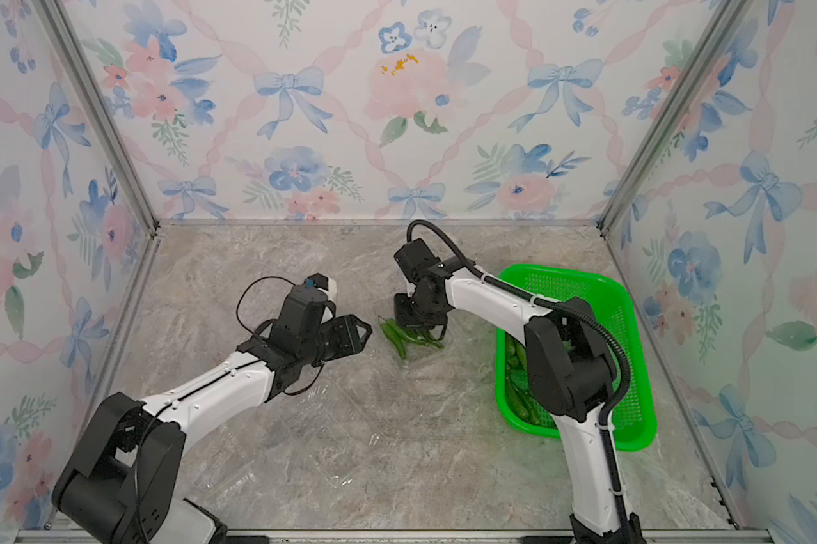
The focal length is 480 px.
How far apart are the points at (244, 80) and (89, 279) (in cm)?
53.0
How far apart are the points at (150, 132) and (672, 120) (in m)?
1.117
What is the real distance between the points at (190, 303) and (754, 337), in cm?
107.9
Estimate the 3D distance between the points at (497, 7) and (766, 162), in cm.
52.4
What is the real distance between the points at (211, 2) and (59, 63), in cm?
31.1
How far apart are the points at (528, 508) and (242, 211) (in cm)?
91.2
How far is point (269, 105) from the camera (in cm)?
101.4
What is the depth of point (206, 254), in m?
1.167
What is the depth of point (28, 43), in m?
0.806
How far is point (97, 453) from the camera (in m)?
0.455
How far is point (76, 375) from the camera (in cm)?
94.9
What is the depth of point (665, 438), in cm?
89.3
